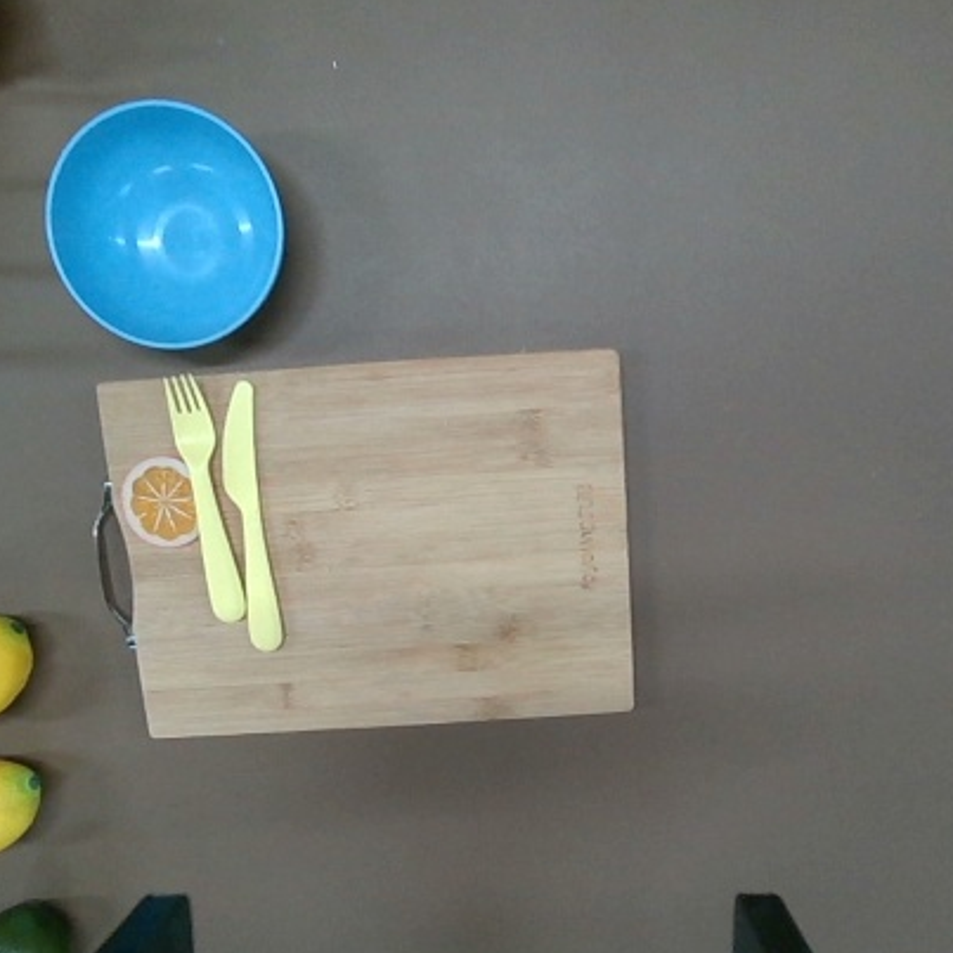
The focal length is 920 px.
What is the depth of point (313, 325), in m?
0.57
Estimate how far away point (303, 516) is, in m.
0.59
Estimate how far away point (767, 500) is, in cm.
59.9
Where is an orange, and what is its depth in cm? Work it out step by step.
Position in the image: (154, 493)
Opposite edges: (151, 460), (164, 544)
Apparent size = √((164 − 151)² + (544 − 460)²) = 85 px
Real size ≈ 5.4 cm
Distance = focal length × real size / apparent size = 920 × 5.4 / 85 = 58.4 cm
